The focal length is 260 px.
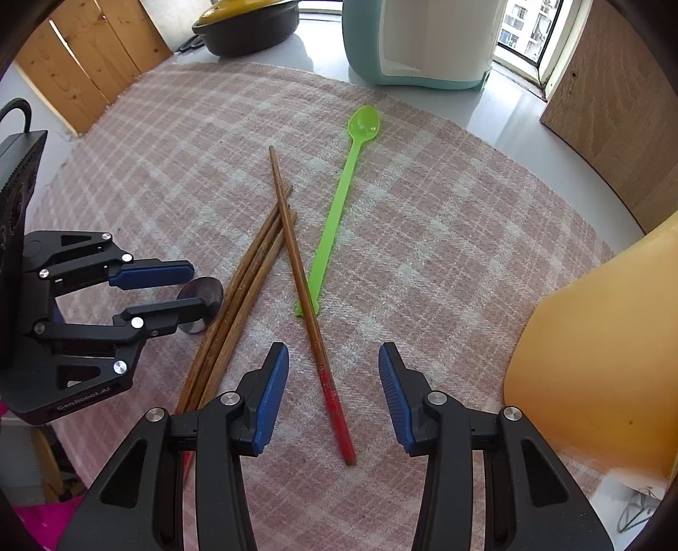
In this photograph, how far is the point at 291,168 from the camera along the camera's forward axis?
0.179 m

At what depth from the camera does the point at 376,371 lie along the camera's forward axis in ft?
0.454

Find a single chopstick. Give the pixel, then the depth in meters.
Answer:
(305, 296), 0.147 meters

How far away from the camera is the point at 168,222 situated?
0.584ft

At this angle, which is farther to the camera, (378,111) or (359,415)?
(378,111)

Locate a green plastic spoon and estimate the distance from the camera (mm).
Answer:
(339, 199), 161 mm

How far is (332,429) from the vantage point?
0.131m

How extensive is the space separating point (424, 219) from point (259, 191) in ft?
0.381

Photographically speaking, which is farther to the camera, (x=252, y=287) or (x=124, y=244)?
(x=124, y=244)

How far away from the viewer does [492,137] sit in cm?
17.9

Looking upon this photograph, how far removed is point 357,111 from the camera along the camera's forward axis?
179mm

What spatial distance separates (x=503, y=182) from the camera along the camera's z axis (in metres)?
0.162

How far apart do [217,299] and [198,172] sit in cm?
12.0

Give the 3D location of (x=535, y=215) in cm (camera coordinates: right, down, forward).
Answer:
(15.7, -5.1, 15.3)

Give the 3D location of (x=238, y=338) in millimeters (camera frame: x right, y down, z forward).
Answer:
(-58, 35, 149)

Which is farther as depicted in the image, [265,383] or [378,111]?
[378,111]

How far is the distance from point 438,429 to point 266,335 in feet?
0.364

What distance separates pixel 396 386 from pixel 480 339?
84 mm

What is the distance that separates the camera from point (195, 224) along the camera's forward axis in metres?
0.174
